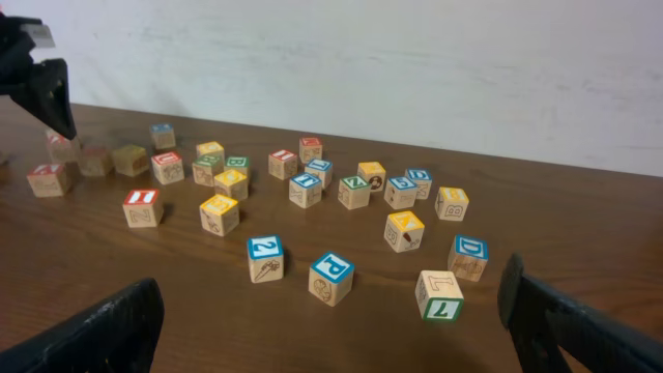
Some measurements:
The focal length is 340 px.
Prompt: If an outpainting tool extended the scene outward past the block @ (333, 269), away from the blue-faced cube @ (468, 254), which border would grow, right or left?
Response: left

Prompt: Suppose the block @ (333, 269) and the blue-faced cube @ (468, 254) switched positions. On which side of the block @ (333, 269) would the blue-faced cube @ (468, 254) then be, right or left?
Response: left

